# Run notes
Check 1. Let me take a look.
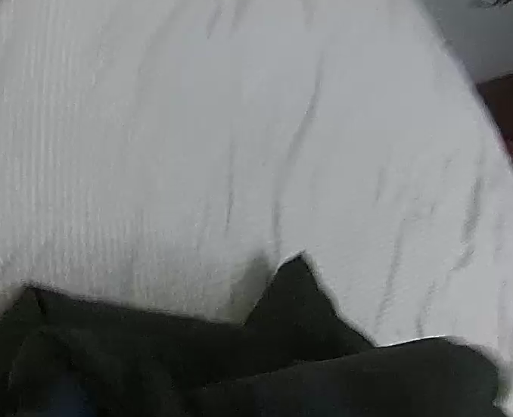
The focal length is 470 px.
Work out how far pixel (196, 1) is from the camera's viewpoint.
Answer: 0.36 meters.
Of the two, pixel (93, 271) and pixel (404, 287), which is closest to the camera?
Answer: Pixel (93, 271).
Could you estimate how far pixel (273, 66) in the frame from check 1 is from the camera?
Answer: 0.40 meters.
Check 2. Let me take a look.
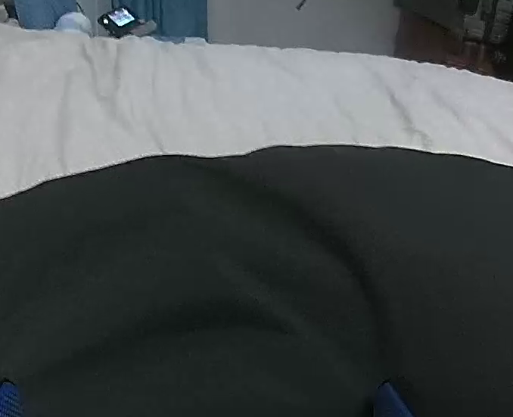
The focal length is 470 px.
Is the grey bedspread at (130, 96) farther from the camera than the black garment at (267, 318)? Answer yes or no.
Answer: Yes.
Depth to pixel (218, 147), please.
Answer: 0.53 meters.
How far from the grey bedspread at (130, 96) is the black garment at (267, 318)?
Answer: 0.53 meters.
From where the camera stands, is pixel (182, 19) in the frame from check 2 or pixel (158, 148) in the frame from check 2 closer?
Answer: Pixel (158, 148) in the frame from check 2.
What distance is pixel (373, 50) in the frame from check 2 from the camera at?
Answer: 2.35 meters.
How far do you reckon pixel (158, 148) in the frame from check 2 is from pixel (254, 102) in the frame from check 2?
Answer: 0.18 meters.
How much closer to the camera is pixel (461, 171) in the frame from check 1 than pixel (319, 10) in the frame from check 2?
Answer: 1.54 meters.
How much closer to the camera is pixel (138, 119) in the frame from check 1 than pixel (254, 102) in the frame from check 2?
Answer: 0.34 meters.
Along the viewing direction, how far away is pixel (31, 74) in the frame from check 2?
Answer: 0.64 meters.
